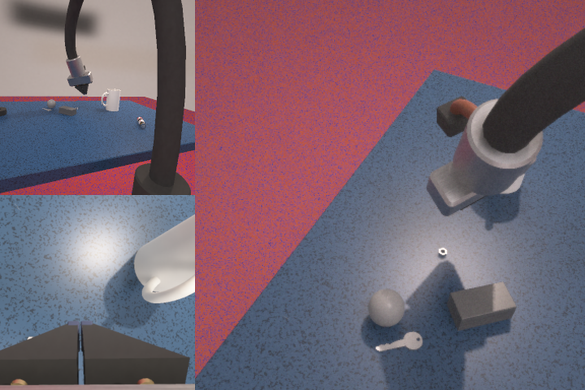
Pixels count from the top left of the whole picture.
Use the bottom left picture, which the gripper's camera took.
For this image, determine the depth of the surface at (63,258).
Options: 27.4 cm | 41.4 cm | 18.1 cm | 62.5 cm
18.1 cm

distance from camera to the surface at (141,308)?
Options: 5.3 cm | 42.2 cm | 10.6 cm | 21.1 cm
21.1 cm

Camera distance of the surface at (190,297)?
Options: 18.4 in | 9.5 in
9.5 in

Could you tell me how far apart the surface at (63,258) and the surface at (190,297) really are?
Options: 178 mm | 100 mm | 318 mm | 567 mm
178 mm

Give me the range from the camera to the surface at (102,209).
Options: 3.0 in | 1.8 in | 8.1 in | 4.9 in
8.1 in

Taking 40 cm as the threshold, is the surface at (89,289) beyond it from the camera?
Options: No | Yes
No

